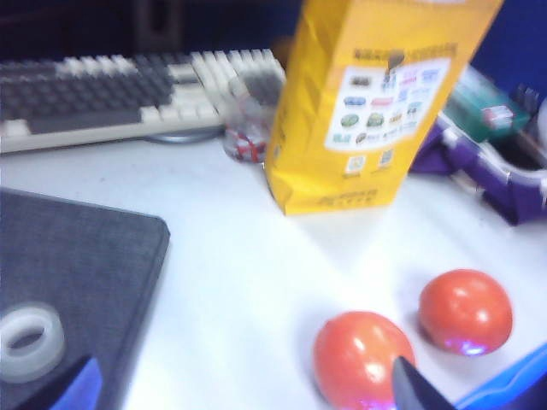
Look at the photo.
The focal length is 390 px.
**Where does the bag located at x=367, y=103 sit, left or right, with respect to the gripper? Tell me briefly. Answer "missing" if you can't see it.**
Right, no doubt.

